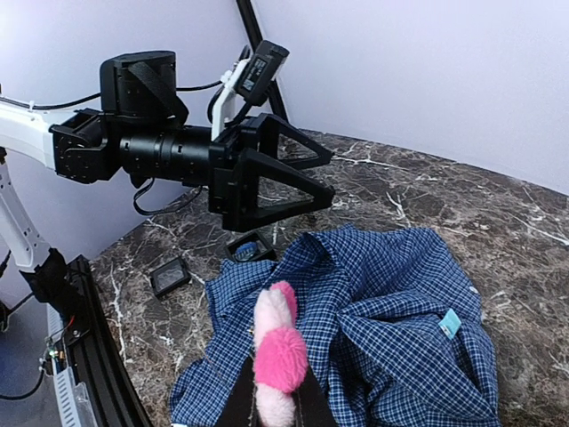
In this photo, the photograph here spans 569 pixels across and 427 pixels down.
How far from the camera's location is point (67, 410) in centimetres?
32.8

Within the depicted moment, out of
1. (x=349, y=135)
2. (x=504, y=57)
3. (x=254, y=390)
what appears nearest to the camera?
(x=254, y=390)

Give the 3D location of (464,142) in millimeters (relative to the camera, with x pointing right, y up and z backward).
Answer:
(382, 145, -528)

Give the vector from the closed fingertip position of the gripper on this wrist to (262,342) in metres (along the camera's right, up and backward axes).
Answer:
(-0.004, 0.018, 0.018)

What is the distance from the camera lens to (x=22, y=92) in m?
0.47

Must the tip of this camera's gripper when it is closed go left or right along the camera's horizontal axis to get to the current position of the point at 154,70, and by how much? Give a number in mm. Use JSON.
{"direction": "left", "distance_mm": 104}

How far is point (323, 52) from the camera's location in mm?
685

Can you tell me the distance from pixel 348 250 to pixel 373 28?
20.15 inches

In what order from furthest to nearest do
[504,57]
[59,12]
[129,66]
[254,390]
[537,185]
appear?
1. [59,12]
2. [537,185]
3. [504,57]
4. [129,66]
5. [254,390]

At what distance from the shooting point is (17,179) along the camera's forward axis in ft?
1.71

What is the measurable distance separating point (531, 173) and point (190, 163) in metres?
0.58

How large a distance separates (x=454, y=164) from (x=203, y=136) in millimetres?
524

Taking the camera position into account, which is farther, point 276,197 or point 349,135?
point 349,135

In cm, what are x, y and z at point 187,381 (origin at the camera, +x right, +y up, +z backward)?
(-10.6, -19.7, -31.3)

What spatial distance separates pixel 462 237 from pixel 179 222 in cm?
57.2

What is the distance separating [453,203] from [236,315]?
402 mm

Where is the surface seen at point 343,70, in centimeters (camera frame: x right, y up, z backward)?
(16.2, 34.8, -67.2)

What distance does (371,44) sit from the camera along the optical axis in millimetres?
567

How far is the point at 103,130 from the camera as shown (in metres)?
0.25

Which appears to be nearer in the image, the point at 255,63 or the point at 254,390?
the point at 254,390

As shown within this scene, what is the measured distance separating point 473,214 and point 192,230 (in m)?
0.54

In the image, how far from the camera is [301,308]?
12.76 inches

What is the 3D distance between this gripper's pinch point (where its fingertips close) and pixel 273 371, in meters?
0.03

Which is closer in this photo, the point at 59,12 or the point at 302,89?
the point at 59,12

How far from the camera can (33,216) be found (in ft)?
1.87

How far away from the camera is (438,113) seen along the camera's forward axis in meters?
0.54

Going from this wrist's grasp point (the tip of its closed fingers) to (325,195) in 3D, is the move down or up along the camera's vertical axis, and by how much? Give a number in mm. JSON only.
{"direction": "up", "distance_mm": 67}
